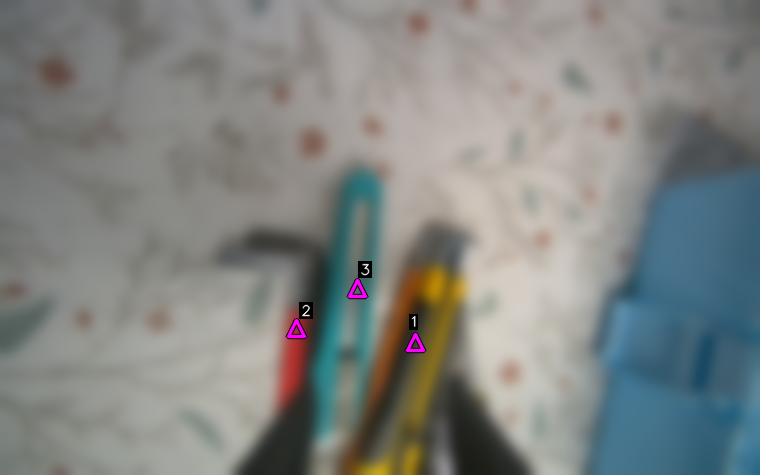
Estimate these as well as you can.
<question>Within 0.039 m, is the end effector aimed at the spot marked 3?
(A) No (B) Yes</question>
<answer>B</answer>
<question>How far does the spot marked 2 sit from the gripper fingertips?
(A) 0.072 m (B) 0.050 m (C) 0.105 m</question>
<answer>A</answer>
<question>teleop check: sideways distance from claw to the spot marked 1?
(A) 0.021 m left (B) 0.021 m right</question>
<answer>B</answer>
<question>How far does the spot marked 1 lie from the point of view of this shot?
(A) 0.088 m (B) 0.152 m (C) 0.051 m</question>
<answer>B</answer>
